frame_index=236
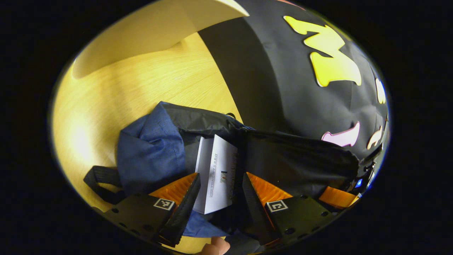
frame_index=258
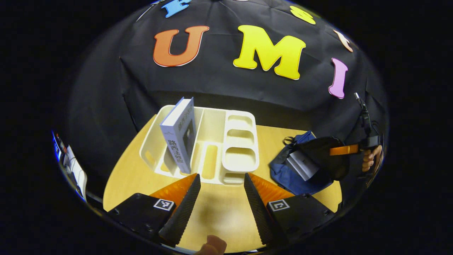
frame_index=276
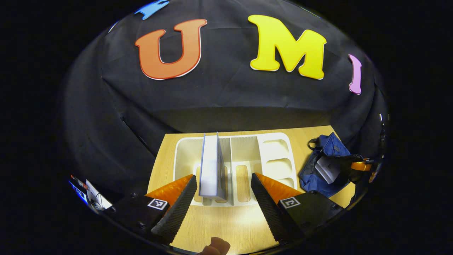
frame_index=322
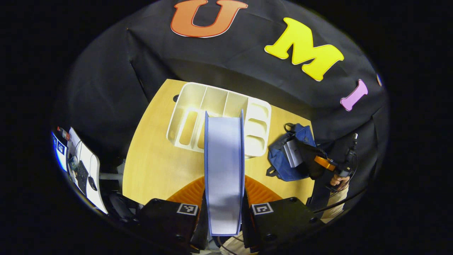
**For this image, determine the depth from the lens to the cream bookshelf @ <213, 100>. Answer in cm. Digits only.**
41.1

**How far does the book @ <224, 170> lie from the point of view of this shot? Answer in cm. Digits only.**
10.6

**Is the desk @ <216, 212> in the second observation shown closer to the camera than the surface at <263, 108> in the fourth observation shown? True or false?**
True

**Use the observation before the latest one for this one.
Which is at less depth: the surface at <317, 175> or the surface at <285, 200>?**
surface at <285, 200>

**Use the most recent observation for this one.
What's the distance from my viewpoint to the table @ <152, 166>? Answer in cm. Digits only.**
37.5

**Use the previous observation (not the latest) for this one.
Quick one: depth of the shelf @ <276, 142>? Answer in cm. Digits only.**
30.7

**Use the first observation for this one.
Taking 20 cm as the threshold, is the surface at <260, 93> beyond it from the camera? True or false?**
True

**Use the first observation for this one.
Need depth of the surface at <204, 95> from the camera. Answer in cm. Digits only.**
27.2

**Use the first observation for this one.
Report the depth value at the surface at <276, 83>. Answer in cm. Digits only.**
29.4

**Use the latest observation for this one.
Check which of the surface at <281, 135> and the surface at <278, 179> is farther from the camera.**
surface at <281, 135>

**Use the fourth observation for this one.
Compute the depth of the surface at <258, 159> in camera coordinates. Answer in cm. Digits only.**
51.0

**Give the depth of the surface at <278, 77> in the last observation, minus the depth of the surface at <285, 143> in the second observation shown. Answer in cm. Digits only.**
-10.5

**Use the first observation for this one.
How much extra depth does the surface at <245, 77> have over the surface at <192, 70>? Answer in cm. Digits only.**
8.5

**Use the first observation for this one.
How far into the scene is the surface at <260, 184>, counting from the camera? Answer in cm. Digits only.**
11.2

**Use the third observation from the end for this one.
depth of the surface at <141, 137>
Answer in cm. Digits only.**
44.7

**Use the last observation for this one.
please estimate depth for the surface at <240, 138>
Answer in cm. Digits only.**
11.6

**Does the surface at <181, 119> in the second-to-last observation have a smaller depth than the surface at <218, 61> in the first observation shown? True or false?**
False

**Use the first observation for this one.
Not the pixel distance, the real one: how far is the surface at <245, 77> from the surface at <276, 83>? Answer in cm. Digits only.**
10.0

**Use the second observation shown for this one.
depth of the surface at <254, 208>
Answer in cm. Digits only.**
8.5

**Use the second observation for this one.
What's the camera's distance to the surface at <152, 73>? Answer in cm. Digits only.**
42.1

